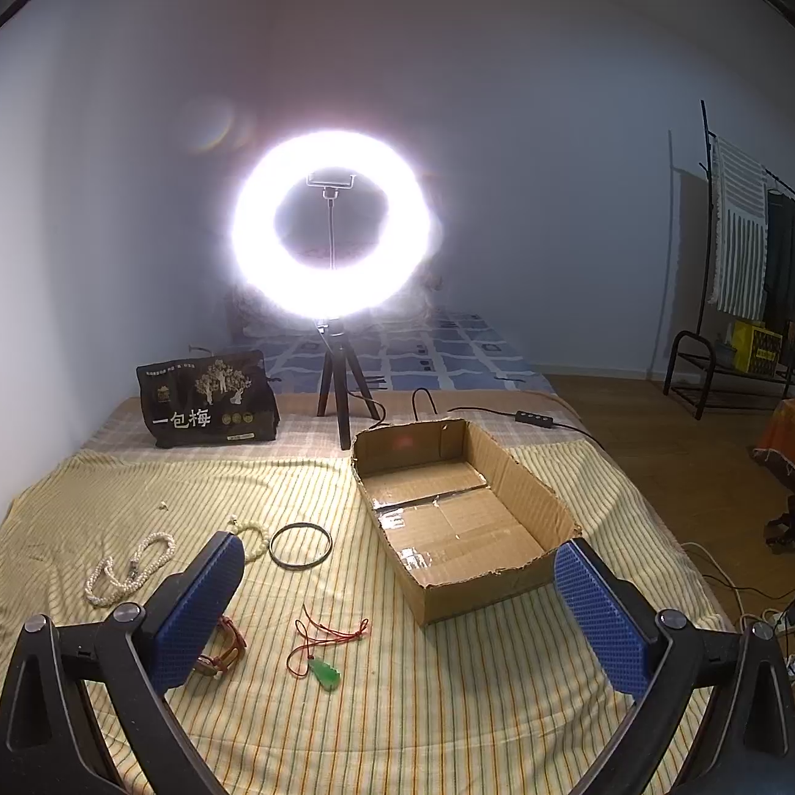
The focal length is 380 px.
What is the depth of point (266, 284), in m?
0.509
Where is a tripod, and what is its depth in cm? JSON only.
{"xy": [340, 354], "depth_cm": 58.0}
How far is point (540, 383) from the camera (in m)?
0.879
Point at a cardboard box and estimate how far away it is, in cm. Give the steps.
Location: (469, 528)
Opposite edges: (382, 538), (534, 475)
Apparent span = √((534 − 382)² + (538 − 475)²) = 165 px
Real span ≈ 18.2 cm
Depth = focal length × real span / apparent span = 380 × 18.2 / 165 = 41.9 cm
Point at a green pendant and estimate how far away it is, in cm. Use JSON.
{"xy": [326, 674], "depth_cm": 25.3}
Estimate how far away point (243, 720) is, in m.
0.204
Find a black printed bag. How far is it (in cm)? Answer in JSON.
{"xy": [214, 399], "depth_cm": 56.3}
